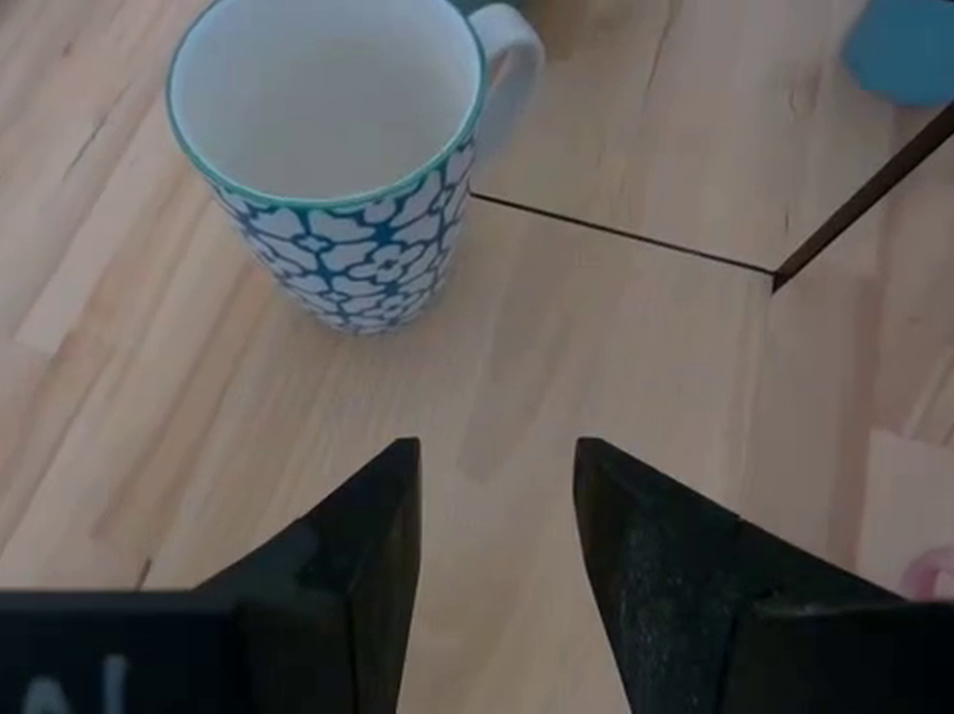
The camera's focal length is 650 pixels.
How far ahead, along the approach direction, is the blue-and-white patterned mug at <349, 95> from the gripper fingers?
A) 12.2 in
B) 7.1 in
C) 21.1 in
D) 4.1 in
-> D
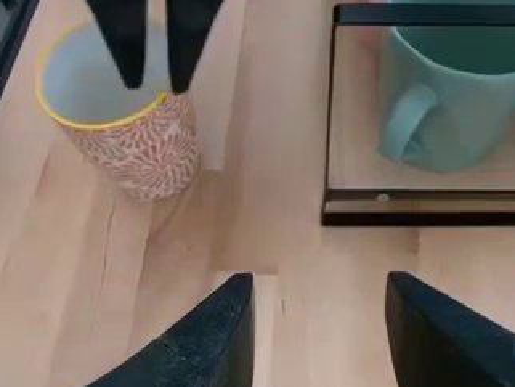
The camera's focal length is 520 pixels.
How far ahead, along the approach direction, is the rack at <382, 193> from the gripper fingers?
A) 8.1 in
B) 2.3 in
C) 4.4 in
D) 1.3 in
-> A
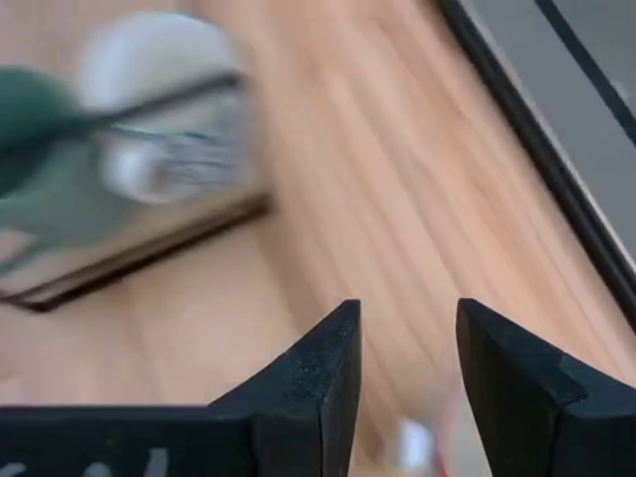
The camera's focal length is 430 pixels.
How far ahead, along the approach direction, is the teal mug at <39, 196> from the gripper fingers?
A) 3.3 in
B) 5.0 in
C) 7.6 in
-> B
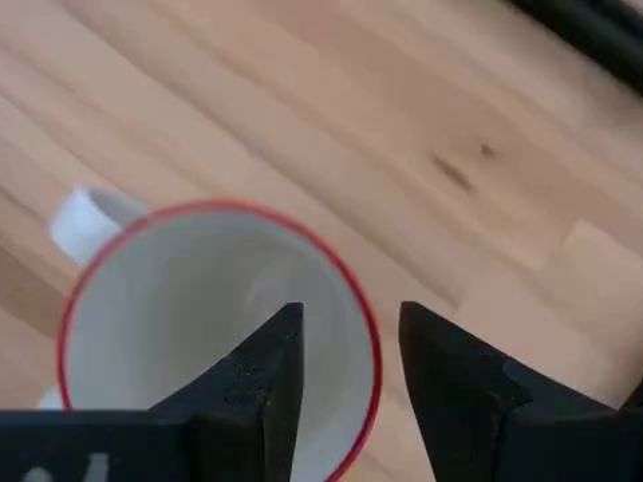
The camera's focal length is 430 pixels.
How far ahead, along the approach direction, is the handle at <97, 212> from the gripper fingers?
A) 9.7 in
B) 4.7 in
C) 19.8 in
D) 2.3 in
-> B
